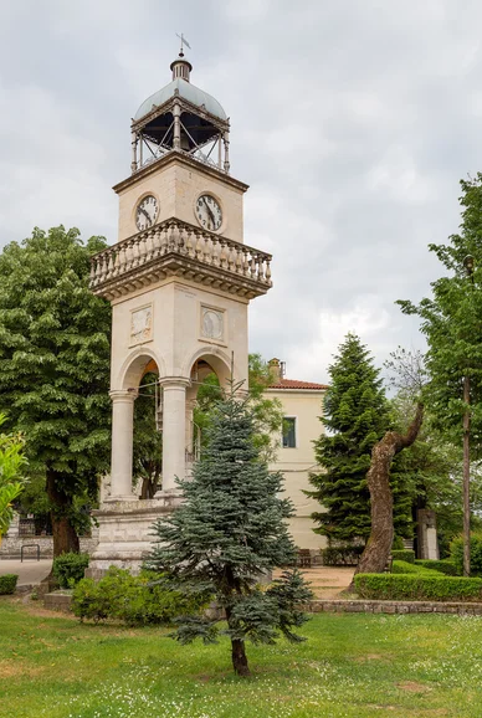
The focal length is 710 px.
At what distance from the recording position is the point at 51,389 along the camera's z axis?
20381mm

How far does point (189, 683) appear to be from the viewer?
30.4 feet

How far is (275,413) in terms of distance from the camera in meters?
30.5

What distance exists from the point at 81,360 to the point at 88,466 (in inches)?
122

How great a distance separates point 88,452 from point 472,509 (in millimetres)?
25279

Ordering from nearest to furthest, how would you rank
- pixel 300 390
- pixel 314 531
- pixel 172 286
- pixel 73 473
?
1. pixel 172 286
2. pixel 73 473
3. pixel 314 531
4. pixel 300 390

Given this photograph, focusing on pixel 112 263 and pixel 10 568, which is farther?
pixel 10 568

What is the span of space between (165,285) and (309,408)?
2299 centimetres

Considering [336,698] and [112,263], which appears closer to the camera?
[336,698]

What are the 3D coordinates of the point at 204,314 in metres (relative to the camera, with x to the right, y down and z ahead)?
(-0.97, -1.17, 18.85)

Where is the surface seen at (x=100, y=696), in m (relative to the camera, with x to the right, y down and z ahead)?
(-1.71, 4.10, 8.63)

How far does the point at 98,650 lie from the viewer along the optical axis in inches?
470

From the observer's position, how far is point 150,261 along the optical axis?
18105mm

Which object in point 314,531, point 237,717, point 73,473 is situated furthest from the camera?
point 314,531

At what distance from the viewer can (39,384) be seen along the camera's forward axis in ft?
68.7

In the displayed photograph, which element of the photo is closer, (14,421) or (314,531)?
(14,421)

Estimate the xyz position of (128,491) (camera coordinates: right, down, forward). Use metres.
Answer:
(-2.98, 3.51, 18.87)

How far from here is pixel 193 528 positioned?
30.8 ft

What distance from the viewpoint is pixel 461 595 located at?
1674cm

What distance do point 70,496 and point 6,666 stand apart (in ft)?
41.2

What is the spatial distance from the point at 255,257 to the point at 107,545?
8.74 meters

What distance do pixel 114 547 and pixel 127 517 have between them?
86 cm

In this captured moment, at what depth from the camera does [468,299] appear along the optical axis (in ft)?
62.1
